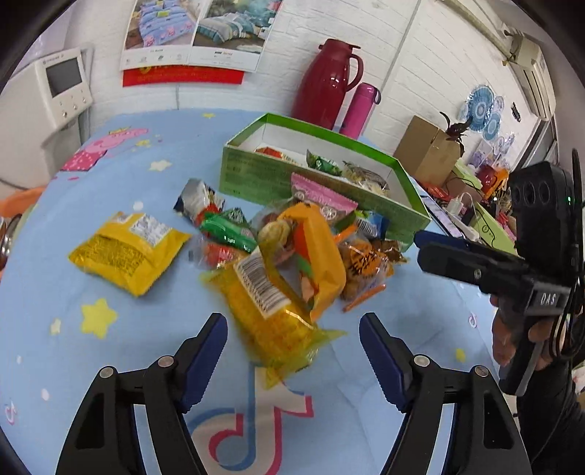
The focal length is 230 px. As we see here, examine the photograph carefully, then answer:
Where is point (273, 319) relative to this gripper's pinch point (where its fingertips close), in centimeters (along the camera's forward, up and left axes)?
(1.1, -0.5, 1.3)

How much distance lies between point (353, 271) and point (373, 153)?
0.992ft

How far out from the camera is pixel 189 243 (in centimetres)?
21.4

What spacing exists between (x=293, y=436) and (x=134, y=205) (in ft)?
0.962

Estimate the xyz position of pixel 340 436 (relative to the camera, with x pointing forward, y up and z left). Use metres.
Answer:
(0.135, -0.143, -0.037)

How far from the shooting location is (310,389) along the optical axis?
0.157 m

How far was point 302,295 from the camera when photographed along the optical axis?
0.165 meters

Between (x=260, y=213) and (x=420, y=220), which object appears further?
(x=420, y=220)

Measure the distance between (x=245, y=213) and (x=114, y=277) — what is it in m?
0.167

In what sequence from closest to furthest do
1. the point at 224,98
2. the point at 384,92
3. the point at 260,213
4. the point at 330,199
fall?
the point at 260,213, the point at 330,199, the point at 224,98, the point at 384,92

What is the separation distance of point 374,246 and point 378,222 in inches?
1.20

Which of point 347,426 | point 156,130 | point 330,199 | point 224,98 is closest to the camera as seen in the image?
point 347,426

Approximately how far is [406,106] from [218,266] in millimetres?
930

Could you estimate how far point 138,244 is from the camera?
156 mm

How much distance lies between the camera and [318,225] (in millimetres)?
166

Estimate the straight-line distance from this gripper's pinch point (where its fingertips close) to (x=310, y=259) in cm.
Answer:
4.6

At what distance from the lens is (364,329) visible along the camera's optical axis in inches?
3.87

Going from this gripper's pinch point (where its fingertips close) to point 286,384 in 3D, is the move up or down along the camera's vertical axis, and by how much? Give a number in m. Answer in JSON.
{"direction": "down", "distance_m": 0.064}

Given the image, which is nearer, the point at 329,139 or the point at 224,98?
the point at 329,139

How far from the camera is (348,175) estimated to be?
352 mm

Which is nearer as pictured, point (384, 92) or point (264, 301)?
point (264, 301)

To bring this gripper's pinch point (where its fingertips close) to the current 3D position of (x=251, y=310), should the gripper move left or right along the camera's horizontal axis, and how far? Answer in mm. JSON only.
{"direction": "left", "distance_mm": 28}

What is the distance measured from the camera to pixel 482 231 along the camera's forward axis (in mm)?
672

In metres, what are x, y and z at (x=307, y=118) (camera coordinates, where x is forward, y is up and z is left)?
(0.541, 0.384, -0.038)

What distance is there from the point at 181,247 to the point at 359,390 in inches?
8.49

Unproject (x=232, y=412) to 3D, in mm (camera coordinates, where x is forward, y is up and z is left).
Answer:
(130, -113, 44)

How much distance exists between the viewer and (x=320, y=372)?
16.8cm
